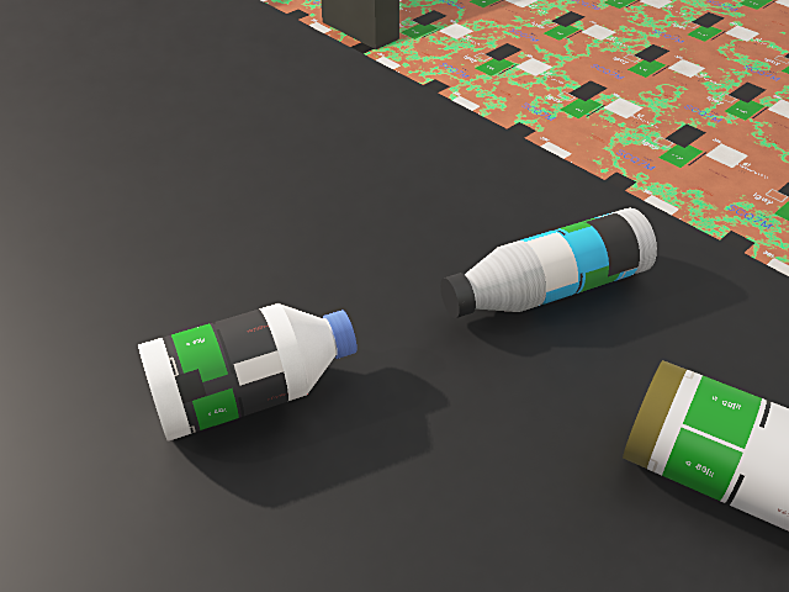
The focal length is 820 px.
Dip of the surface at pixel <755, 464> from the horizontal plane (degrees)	49°
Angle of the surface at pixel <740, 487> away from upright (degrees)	11°
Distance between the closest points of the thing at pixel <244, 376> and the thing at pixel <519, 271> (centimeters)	7.9 centimetres
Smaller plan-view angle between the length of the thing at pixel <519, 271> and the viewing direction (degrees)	67°
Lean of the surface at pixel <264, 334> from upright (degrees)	74°
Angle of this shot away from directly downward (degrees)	46°
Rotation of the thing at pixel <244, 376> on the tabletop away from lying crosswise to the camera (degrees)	23°
